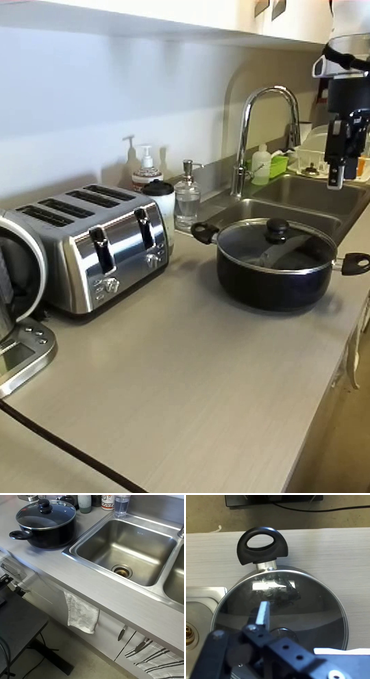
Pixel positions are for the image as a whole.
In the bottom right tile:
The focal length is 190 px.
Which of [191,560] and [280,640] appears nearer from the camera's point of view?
[280,640]

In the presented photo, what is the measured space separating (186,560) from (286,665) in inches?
15.50

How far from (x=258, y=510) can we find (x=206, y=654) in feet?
4.144

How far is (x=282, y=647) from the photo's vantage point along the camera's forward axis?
91mm

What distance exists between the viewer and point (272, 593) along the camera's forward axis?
317 mm

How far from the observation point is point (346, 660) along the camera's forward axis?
90 millimetres

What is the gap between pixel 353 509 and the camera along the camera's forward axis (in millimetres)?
1271

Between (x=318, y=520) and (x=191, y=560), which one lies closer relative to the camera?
(x=191, y=560)

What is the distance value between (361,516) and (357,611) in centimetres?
108.3

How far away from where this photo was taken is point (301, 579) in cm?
31.2

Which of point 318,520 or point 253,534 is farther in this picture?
point 318,520

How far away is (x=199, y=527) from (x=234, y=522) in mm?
239

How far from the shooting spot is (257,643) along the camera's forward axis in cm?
10.2

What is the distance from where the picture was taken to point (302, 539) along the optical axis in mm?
397

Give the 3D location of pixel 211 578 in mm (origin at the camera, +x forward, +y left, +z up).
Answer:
(419, 146, 18)

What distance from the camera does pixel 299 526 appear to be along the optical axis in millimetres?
1276

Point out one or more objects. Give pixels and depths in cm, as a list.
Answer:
- knob (284, 633): 30.0 cm
- lid (315, 597): 32.1 cm

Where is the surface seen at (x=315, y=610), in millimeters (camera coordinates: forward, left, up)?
(327, -66, -41)
